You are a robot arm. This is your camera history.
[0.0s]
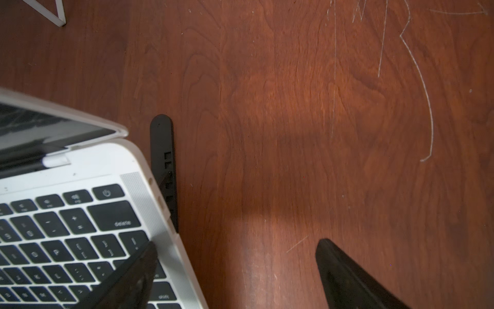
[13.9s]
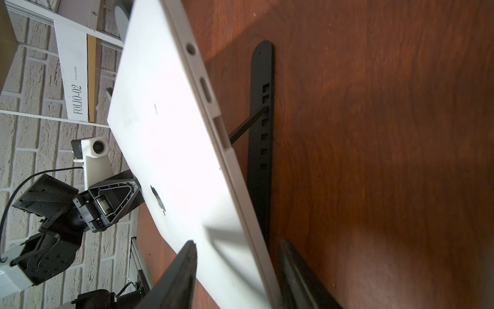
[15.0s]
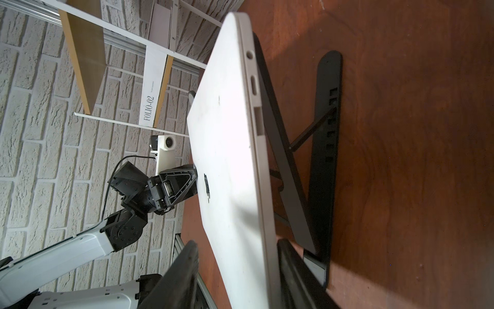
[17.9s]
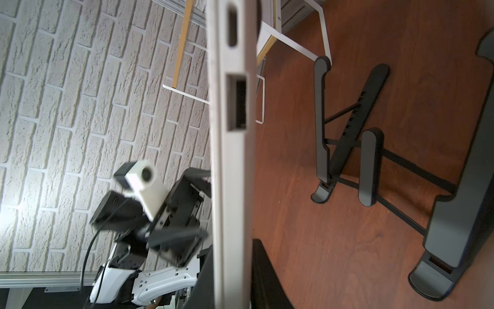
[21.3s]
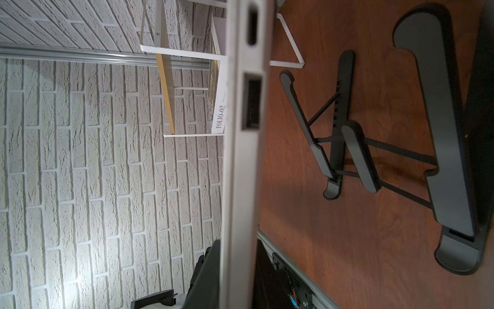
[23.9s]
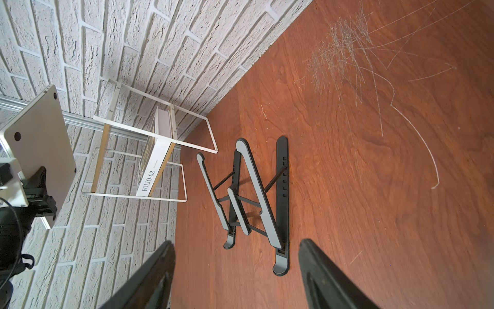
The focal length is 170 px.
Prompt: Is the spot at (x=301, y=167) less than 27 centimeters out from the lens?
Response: nope

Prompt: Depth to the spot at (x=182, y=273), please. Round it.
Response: around 67 centimeters

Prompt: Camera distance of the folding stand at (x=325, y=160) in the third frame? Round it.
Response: around 20 centimeters

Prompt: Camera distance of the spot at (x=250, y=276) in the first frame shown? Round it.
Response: around 17 centimeters

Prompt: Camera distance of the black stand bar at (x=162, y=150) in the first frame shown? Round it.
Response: around 21 centimeters

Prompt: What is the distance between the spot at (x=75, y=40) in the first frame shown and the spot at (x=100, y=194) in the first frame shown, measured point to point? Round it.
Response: around 35 centimeters

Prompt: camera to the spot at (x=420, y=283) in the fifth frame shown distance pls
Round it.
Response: around 23 centimeters

